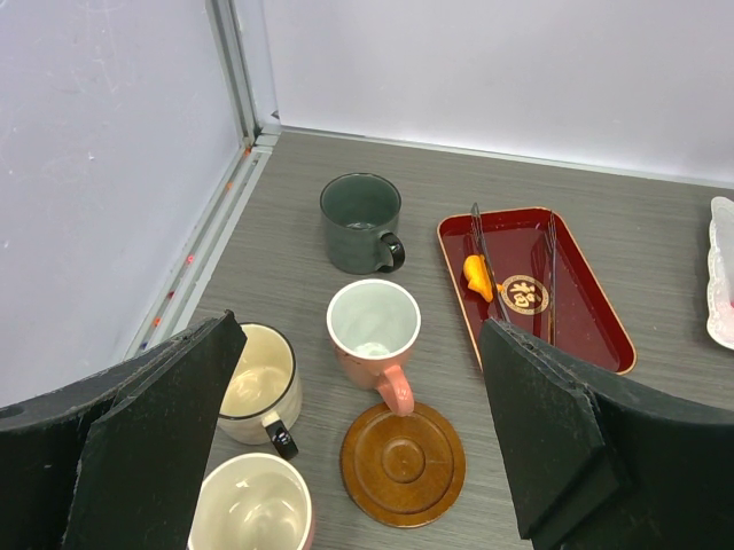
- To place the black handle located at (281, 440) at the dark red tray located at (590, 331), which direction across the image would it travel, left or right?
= right
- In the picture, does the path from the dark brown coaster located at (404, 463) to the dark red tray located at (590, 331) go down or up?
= up
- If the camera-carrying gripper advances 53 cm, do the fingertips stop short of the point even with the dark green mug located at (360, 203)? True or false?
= false
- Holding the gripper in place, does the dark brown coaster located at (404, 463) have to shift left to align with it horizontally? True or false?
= true
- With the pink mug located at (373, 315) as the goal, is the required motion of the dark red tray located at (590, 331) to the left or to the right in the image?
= left
